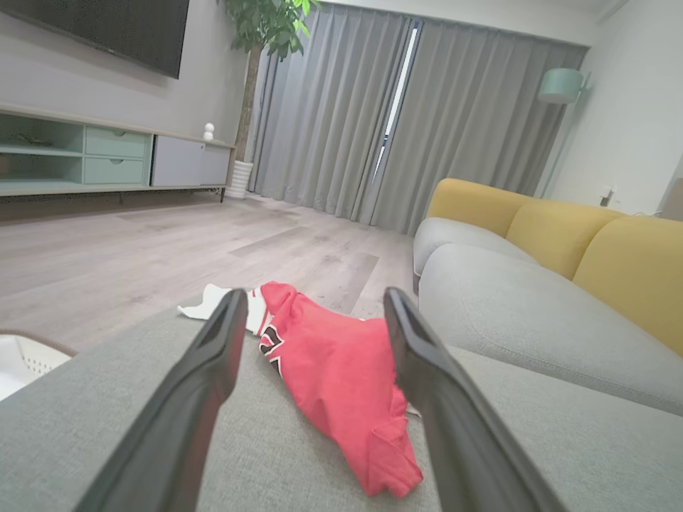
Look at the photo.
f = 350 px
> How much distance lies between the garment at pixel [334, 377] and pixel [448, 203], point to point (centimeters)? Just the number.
274.2
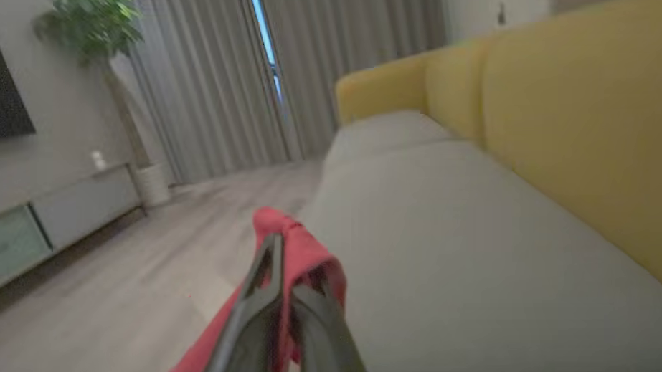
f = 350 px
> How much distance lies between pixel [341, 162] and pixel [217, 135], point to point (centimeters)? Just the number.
248.2
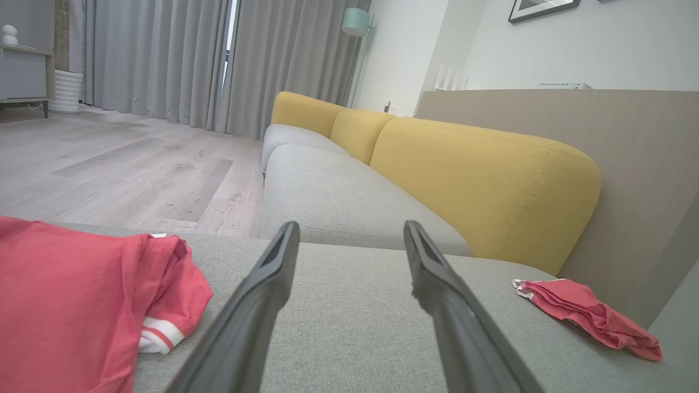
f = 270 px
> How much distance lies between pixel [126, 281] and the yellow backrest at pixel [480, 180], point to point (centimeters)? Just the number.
88.4
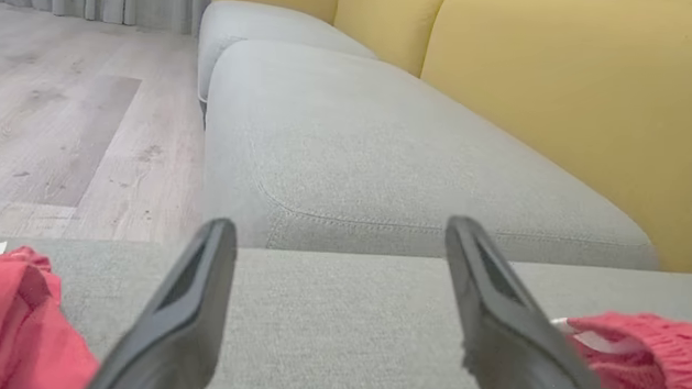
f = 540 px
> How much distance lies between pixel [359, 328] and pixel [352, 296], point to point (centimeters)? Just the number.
3.7
